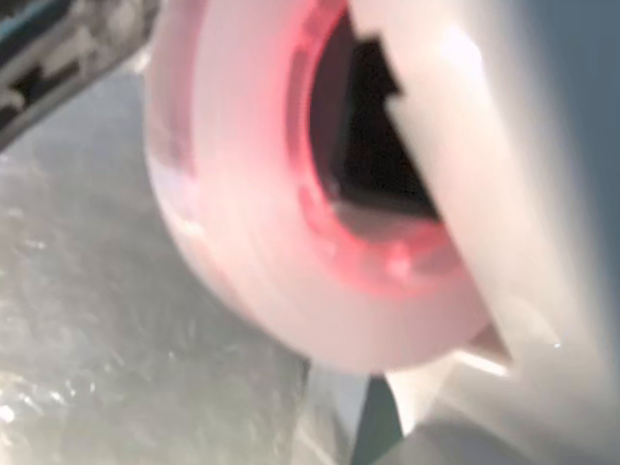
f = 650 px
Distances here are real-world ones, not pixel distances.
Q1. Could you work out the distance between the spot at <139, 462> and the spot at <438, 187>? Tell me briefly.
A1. My estimate is 10.1 centimeters.

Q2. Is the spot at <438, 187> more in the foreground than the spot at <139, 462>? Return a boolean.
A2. true

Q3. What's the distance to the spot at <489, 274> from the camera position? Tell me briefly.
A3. 6.5 centimeters from the camera.

